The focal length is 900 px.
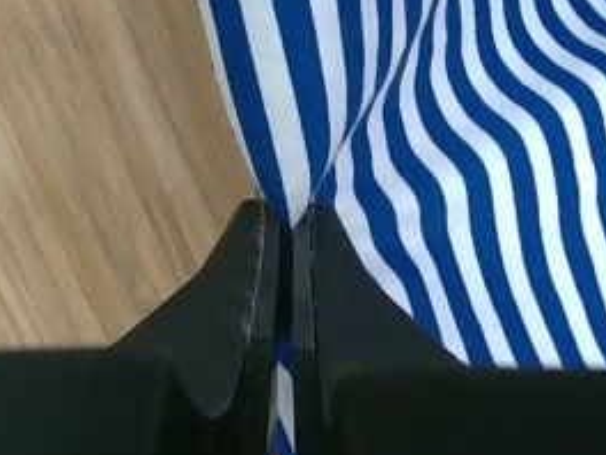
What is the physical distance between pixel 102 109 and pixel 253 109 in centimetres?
5.2

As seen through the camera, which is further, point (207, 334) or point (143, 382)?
point (207, 334)

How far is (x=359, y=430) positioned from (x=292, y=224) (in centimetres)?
9.9

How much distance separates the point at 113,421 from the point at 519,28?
16.8cm

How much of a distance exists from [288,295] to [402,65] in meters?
0.074

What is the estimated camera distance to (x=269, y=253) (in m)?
0.119

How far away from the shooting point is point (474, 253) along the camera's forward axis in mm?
190

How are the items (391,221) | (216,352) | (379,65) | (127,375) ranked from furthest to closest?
(391,221) → (379,65) → (216,352) → (127,375)

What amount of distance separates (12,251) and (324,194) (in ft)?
0.205

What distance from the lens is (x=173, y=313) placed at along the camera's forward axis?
0.097m

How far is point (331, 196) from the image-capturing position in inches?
6.83

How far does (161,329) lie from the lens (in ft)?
0.303

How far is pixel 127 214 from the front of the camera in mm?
181

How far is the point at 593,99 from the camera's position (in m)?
0.194

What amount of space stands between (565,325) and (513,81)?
0.055 meters

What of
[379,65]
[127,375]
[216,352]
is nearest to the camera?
[127,375]

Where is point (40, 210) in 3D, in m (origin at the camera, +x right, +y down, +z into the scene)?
(-0.051, -0.004, 0.176)

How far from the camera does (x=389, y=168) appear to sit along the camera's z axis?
0.181 m

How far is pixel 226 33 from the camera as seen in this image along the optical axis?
13.3 centimetres

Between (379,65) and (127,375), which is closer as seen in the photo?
(127,375)

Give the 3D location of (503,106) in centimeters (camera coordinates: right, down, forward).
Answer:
(4.2, -2.6, 18.8)

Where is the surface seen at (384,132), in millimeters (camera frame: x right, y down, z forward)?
(16, -19, 180)
